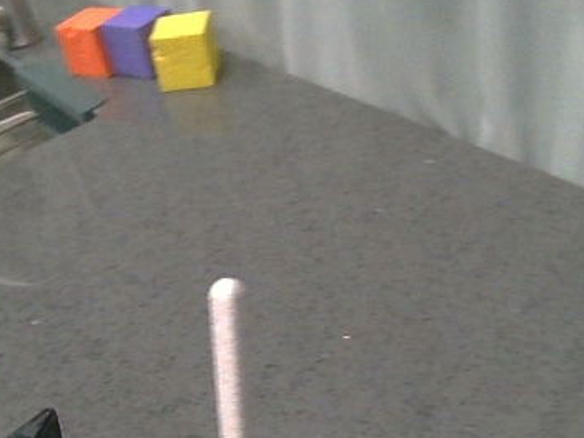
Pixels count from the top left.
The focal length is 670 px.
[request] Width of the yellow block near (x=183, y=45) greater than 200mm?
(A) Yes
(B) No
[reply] B
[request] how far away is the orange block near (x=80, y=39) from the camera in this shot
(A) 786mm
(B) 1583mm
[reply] A
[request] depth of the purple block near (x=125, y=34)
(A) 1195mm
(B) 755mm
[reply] B
